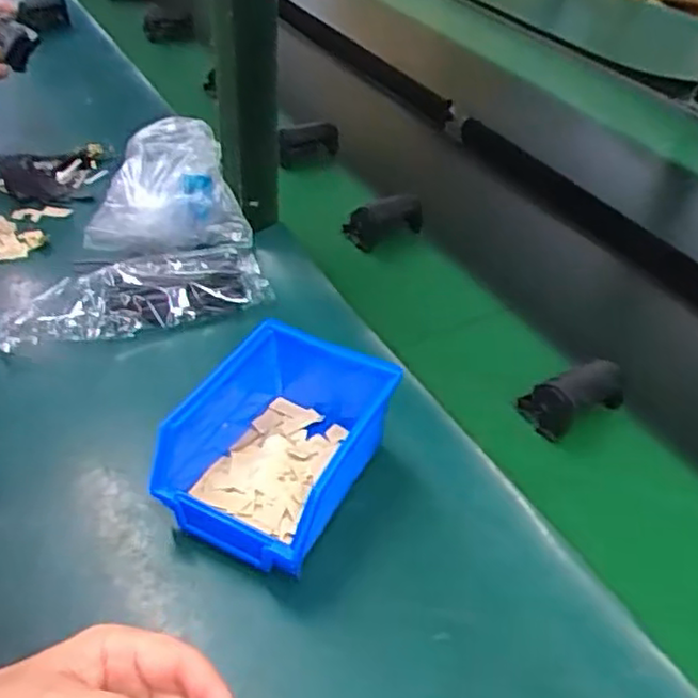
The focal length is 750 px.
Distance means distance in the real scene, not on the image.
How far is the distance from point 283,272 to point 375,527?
11.20 inches

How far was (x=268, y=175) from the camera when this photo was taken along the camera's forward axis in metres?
0.679

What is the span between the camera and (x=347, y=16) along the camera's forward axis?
4.287 ft

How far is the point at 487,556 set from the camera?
0.459 metres

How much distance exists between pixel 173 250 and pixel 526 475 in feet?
1.203

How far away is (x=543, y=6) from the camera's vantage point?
1.521 m

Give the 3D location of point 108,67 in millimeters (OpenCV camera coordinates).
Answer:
(-327, -382, 1014)

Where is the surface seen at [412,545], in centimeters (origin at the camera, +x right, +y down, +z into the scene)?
(4.0, 12.4, 47.0)

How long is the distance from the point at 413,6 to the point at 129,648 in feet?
4.089

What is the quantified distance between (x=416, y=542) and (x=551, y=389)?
0.159 m

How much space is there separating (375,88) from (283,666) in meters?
0.841

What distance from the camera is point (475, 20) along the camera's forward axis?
1.258 meters

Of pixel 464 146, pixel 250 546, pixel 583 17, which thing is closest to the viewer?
pixel 250 546

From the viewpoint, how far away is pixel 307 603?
0.456 m

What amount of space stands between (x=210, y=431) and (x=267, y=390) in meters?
0.073

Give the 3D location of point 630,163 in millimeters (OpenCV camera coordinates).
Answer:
(354, -233, 939)

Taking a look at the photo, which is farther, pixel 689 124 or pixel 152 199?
pixel 689 124

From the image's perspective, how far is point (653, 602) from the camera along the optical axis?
48.5cm

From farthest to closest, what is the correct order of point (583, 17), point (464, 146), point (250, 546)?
point (583, 17) → point (464, 146) → point (250, 546)

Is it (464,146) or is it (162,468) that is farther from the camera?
(464,146)

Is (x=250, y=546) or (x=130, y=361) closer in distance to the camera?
(x=250, y=546)

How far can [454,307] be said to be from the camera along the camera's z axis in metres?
0.668

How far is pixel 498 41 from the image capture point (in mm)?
1209
